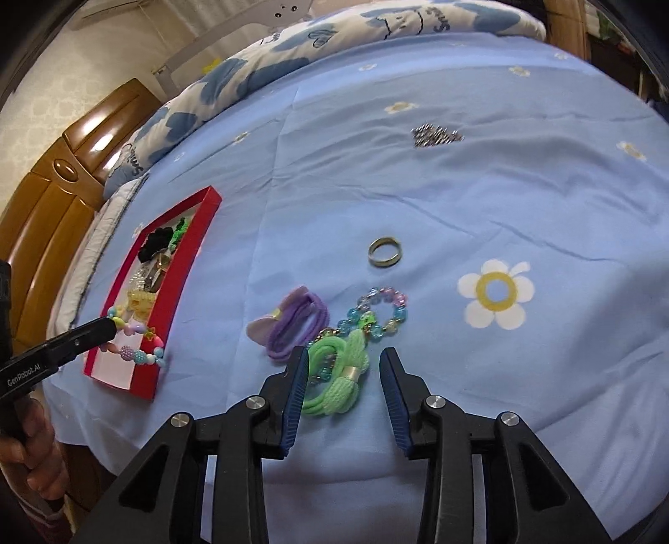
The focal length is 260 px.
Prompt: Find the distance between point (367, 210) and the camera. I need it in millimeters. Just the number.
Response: 206

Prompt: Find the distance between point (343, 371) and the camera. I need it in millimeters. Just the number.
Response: 125

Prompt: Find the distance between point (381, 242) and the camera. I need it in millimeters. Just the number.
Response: 182

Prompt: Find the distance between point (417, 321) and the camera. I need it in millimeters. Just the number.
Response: 143

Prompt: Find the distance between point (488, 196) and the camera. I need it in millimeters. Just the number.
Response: 168

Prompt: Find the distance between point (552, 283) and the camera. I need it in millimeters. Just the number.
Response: 114

